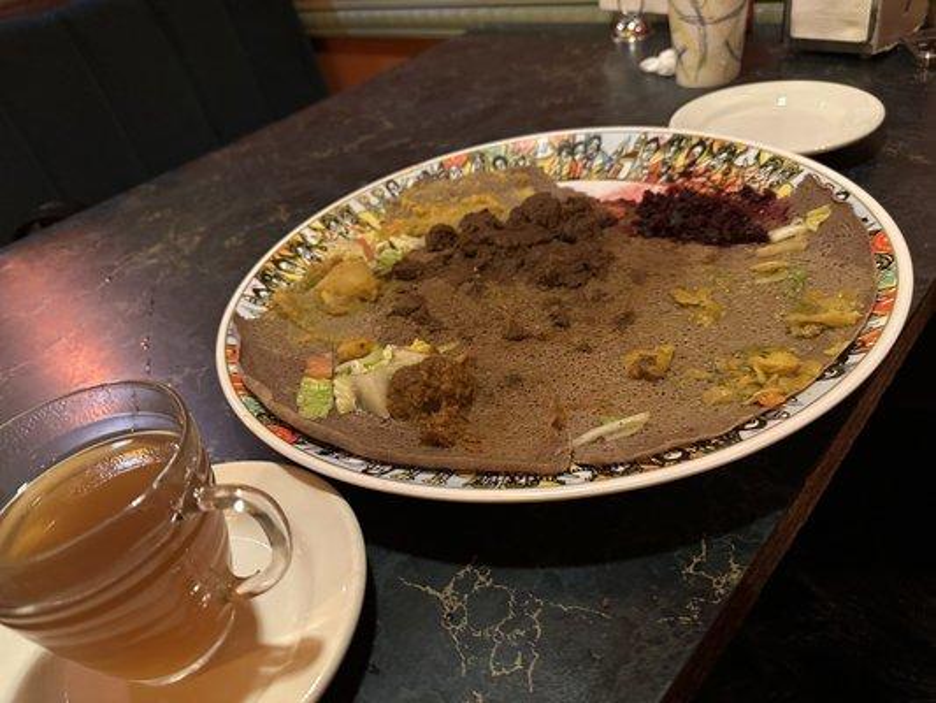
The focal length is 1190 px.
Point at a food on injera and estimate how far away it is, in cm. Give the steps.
Location: (569, 343)
Opposite edges: (259, 396), (870, 285)
Size in pixels = sqrt((870 - 259)**2 + (396 - 285)**2) = 621 px
Actual size ~ 33.3 cm
Depth = focal length * actual size / size in pixels = 1190 * 33.3 / 621 = 63.8 cm
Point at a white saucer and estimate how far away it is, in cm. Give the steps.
Location: (785, 115)
Opposite edges: (675, 113), (884, 115)
Size in pixels = sqrt((884 - 675)**2 + (115 - 113)**2) = 209 px
Actual size ~ 14.8 cm
Depth = focal length * actual size / size in pixels = 1190 * 14.8 / 209 = 84.3 cm
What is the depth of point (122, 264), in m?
0.906
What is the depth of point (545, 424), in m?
0.587
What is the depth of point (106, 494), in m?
0.521
